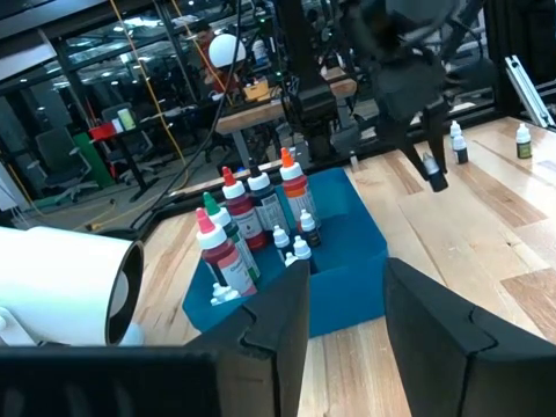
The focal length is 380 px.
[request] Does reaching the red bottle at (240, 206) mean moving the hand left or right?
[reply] The red bottle at (240, 206)? left.
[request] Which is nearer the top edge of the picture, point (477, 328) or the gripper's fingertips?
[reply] The gripper's fingertips are closer to the top edge than point (477, 328).
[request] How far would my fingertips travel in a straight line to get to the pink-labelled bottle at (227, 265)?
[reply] About 287 mm.
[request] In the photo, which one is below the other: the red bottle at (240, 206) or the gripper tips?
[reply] The gripper tips appear below the red bottle at (240, 206) in the photo.
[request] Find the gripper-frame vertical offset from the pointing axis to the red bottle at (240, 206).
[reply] The TCP, moving up or down in gripper coordinates to center on the red bottle at (240, 206), needs to go 102 mm down.
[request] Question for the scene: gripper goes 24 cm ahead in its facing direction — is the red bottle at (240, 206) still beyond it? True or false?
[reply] true
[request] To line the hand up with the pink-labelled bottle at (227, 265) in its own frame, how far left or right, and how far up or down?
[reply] Go 99 mm to the left and 124 mm down.
